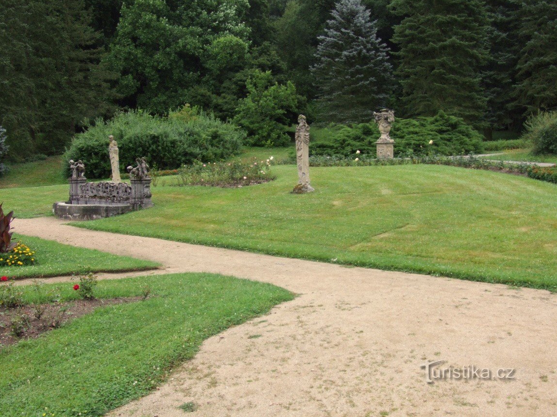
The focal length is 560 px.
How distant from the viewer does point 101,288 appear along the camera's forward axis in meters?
9.02

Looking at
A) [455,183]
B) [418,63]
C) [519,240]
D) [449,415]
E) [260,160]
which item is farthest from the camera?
[418,63]

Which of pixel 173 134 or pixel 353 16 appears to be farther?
pixel 353 16

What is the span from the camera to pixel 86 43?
4317 centimetres

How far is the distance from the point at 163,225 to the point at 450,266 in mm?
9391

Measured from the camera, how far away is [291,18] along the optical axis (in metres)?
51.6

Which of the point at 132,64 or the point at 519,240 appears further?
the point at 132,64

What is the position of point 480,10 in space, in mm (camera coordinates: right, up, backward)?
(14280, 14025, -39519)

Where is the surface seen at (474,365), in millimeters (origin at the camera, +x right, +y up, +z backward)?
(1963, -1580, -5593)

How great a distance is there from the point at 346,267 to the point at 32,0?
127 feet

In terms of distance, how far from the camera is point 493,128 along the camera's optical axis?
45.6 metres

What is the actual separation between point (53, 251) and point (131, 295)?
5.13 meters

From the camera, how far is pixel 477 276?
986cm

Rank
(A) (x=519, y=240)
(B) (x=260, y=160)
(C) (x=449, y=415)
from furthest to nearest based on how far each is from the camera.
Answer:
(B) (x=260, y=160) > (A) (x=519, y=240) > (C) (x=449, y=415)

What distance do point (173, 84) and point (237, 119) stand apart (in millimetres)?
6878

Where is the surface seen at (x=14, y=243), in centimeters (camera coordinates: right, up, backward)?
(-598, -80, -1256)

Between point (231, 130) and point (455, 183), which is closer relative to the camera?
point (455, 183)

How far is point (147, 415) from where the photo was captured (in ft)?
16.7

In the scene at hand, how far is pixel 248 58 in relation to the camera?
44.7 meters

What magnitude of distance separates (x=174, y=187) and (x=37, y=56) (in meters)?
24.7

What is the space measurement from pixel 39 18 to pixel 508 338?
1653 inches

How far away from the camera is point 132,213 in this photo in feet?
62.3

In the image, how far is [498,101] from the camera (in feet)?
143
